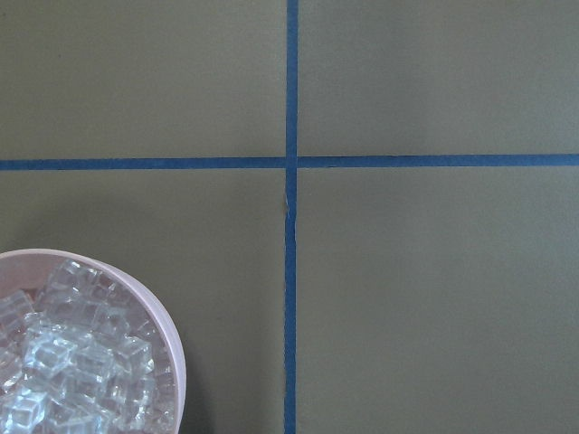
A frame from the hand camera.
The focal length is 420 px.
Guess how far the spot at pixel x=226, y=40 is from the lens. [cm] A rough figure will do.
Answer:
Somewhere near 38 cm.
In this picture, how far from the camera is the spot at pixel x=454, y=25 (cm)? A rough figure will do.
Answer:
37 cm.
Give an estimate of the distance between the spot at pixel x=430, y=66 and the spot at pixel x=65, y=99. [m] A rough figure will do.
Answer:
Best guess: 0.34 m.
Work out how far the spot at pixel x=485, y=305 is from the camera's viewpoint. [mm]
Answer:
The depth is 358 mm.
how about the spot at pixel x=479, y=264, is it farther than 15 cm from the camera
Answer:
yes
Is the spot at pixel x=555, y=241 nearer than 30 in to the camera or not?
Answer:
yes
